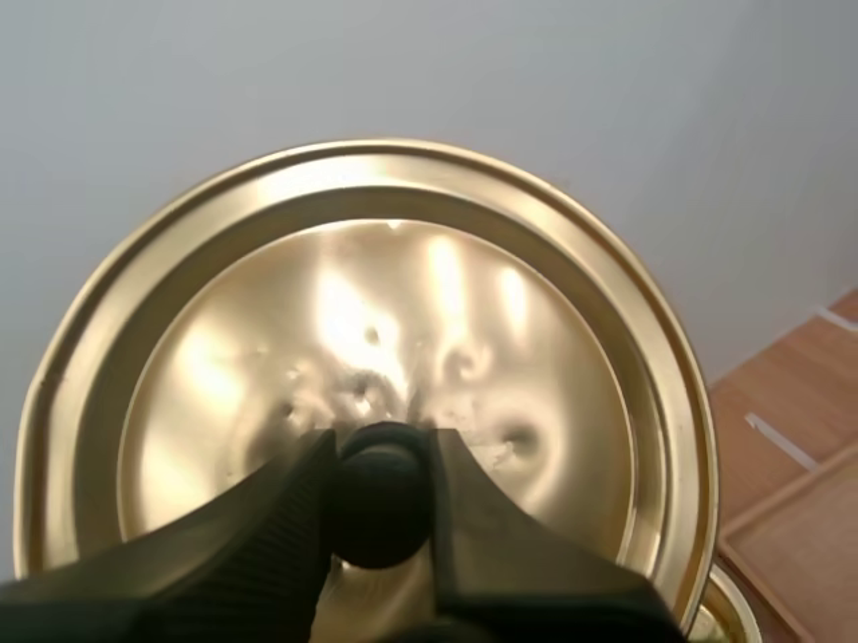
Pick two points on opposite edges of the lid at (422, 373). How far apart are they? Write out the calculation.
Real size ≈ 16.5 cm
Opposite edges: (51, 344), (706, 396)
Size in pixels = √((706 − 51)² + (396 − 344)²) = 657 px
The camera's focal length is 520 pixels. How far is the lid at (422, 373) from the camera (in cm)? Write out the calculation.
Depth = focal length × real size / size in pixels = 520 × 16.5 / 657 = 13.1 cm
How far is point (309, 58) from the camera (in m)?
0.31
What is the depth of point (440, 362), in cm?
14.3
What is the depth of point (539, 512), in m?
0.14
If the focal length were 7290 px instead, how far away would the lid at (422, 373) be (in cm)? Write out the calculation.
Depth = focal length × real size / size in pixels = 7290 × 16.5 / 657 = 183.1 cm
